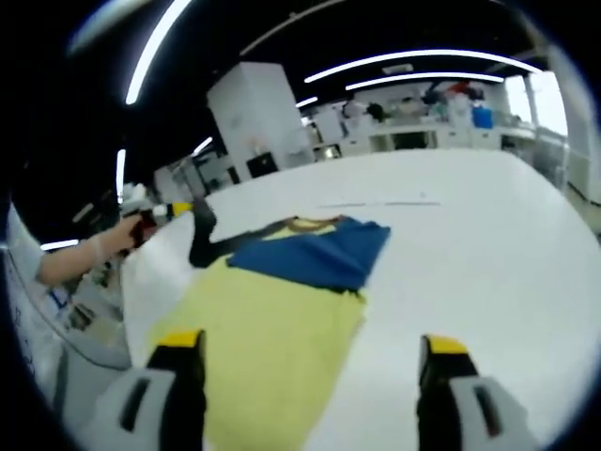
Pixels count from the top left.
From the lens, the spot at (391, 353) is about 6.1 inches away.
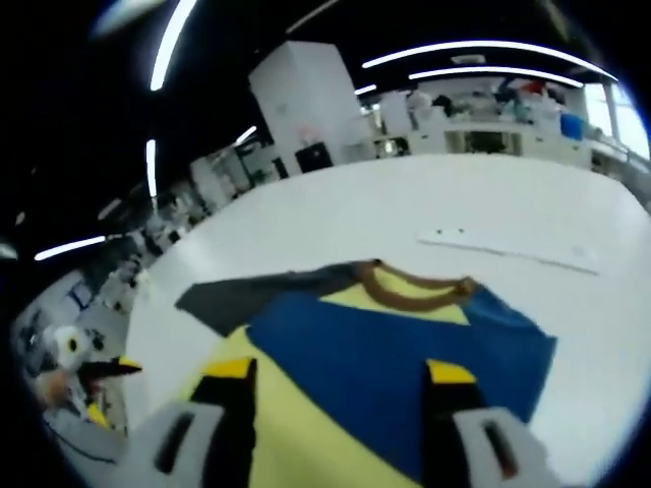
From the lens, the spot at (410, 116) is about 68.2 inches away.
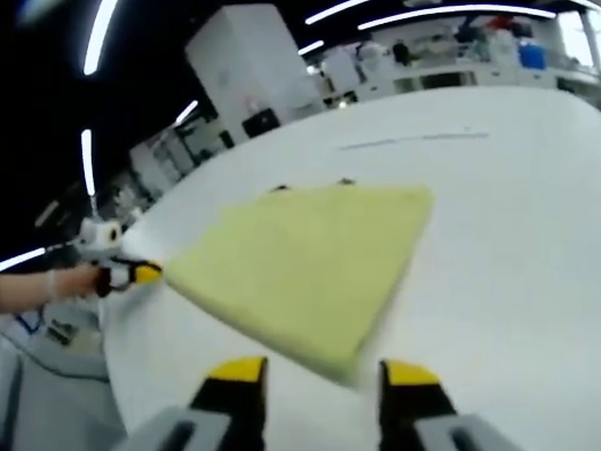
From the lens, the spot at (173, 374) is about 7.1 inches away.
